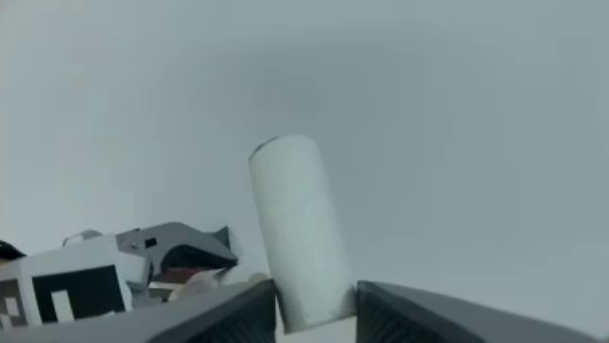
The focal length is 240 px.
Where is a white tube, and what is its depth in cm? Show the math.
Location: (302, 221)
Edge pixels: (276, 139), (325, 323)
Apparent size = √((325 - 276)² + (323 - 139)²) = 190 px
Actual size ≈ 9.3 cm
Depth = focal length · actual size / apparent size = 240 · 9.3 / 190 = 11.7 cm
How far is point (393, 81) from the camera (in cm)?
34.0
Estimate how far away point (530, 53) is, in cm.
33.1
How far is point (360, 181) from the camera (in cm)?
33.8
